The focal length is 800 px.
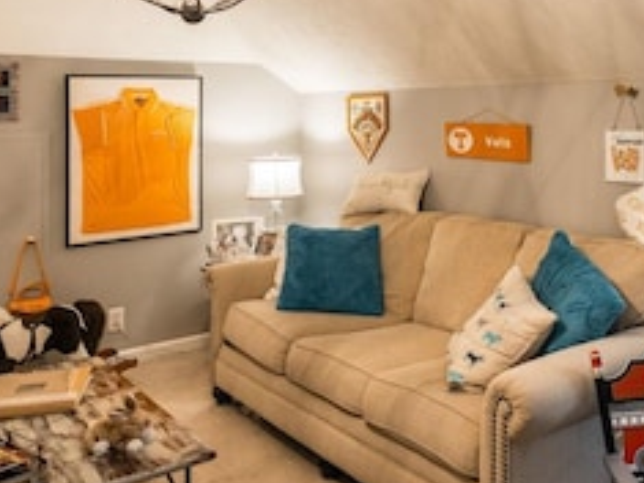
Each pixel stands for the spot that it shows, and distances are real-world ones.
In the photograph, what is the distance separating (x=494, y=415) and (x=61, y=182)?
323 cm

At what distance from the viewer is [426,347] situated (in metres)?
3.48

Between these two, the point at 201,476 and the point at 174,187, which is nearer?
the point at 201,476

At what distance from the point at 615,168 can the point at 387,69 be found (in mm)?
1675

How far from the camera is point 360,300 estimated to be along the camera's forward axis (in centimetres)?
404

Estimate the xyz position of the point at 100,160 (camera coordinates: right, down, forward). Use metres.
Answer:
(-1.22, -0.50, 5.00)

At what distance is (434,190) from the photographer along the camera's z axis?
176 inches

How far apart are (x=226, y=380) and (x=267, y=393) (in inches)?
19.0

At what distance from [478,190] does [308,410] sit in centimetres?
140

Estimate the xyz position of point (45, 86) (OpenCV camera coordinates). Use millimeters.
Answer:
(-1480, -890, 4821)

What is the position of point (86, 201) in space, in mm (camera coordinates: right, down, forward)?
(-1281, -261, 4988)

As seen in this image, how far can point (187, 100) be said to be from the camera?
5.19 metres

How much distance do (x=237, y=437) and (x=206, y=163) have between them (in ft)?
6.41

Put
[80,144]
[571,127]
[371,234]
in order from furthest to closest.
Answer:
[80,144] → [371,234] → [571,127]

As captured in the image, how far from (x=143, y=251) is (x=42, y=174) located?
2.38 ft

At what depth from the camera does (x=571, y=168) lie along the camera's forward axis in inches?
140

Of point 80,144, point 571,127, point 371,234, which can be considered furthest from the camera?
point 80,144

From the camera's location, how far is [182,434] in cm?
289

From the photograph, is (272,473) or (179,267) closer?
(272,473)

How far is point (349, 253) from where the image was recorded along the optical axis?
411 centimetres

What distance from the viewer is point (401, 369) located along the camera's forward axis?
318cm

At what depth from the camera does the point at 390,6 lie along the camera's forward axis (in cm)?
388
